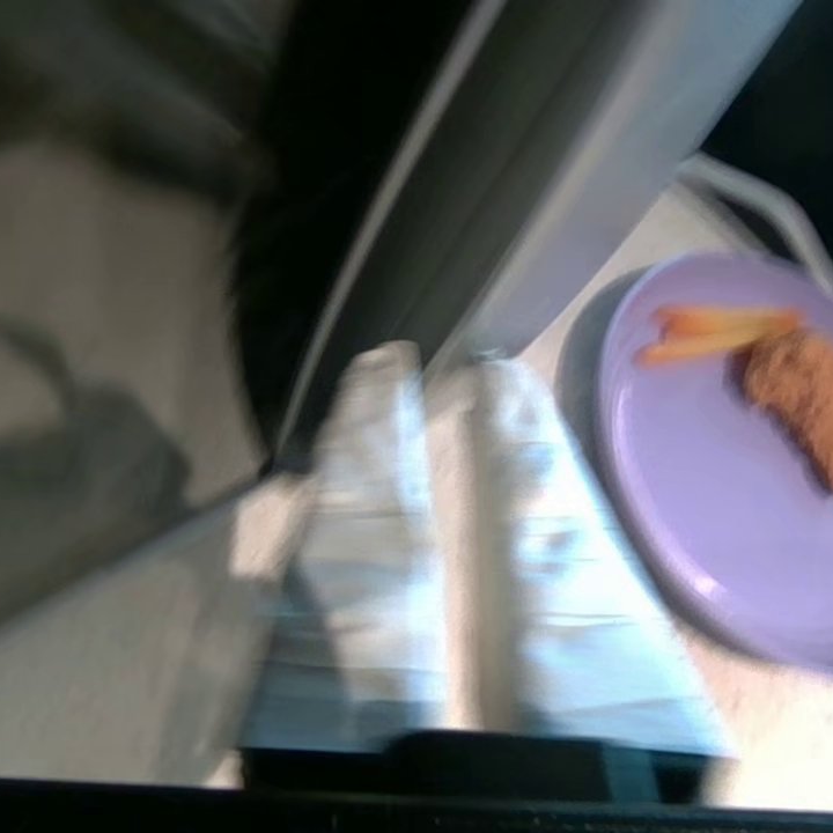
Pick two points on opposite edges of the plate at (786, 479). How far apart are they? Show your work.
True size ≈ 19.8 cm
Edge pixels: (742, 256), (825, 672)
Size in pixels = √((825 − 742)² + (672 − 256)²) = 424 px
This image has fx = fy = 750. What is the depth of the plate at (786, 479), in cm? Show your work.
Depth = focal length × true size / size in pixels = 750 × 19.8 / 424 = 35.0 cm
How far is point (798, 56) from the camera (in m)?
0.385
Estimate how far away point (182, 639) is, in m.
0.244
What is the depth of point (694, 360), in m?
0.369
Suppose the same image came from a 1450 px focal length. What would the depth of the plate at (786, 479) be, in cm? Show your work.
Depth = focal length × true size / size in pixels = 1450 × 19.8 / 424 = 67.7 cm
